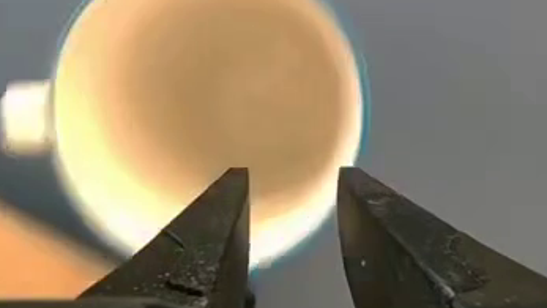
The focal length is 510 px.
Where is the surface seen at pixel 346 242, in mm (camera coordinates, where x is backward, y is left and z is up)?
(-102, -14, -17)

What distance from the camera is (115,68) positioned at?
0.510 ft

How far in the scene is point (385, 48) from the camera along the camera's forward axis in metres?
0.242

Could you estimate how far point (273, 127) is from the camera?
0.563ft

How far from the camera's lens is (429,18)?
0.780 ft

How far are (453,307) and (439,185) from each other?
192 mm

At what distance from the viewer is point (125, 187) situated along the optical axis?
0.161m

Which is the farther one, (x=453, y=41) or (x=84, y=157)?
(x=453, y=41)

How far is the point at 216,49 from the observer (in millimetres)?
165

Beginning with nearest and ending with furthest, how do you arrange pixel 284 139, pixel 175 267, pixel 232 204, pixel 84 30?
pixel 175 267 < pixel 232 204 < pixel 84 30 < pixel 284 139

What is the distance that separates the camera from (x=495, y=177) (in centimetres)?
24.2

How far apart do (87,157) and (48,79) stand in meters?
0.135

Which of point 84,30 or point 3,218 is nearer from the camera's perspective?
point 84,30

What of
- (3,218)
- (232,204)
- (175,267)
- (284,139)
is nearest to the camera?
(175,267)

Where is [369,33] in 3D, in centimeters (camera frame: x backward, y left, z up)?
(-24.2, -4.6, 5.7)

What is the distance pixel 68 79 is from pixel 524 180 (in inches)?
7.92

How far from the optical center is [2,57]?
271mm

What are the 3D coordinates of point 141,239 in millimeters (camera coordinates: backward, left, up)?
(-155, 40, -25)

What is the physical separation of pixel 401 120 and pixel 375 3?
5.7cm

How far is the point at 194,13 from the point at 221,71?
0.071 ft

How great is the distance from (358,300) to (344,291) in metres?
0.168

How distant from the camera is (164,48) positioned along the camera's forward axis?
0.525 feet

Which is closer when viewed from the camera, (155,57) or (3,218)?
(155,57)
